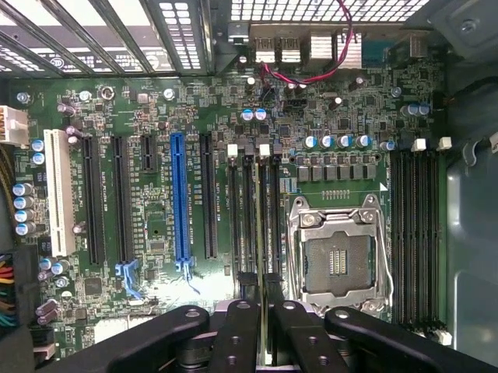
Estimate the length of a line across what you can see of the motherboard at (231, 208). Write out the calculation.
Real size ≈ 26.9 cm
Endpoints: (29, 219), (391, 200)
Apparent size = √((391 − 29)² + (219 − 200)²) = 362 px
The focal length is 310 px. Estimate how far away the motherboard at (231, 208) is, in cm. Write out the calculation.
Distance from the camera = focal length × real size ÷ apparent size = 310 × 26.9 ÷ 362 = 23.0 cm
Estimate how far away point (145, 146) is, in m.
0.213
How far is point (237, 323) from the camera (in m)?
0.094
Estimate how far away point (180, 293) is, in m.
0.228
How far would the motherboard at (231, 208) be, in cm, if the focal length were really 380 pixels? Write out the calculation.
Distance from the camera = focal length × real size ÷ apparent size = 380 × 26.9 ÷ 362 = 28.2 cm
